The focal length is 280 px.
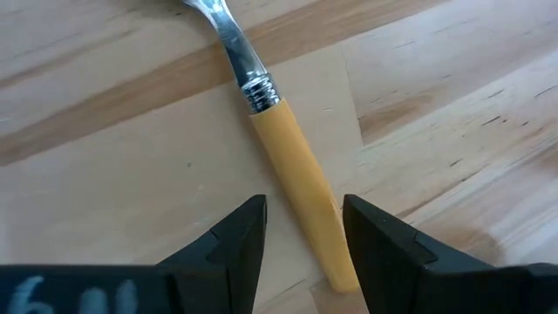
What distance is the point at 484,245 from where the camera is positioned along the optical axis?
13.6 cm

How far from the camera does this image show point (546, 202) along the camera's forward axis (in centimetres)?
14.1

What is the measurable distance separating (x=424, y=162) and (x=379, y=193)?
2.2 cm

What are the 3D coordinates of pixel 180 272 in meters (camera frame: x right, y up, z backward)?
(-0.013, -0.015, -0.036)

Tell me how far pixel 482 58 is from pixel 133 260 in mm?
148

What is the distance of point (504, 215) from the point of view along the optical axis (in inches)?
5.27

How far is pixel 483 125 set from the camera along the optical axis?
0.381 ft

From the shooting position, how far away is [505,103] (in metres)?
0.117

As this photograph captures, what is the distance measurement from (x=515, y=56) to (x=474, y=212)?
0.067 meters

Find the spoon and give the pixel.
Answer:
[296, 184]

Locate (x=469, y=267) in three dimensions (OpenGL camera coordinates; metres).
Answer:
(0.038, -0.022, -0.056)

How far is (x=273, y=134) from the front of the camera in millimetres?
92

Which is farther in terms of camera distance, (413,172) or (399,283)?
(413,172)

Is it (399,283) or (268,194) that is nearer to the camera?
(399,283)

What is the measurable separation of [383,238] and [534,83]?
10.6 cm

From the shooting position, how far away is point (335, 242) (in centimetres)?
10.5

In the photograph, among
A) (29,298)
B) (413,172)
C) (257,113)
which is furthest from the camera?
(413,172)

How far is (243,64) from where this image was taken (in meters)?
0.087
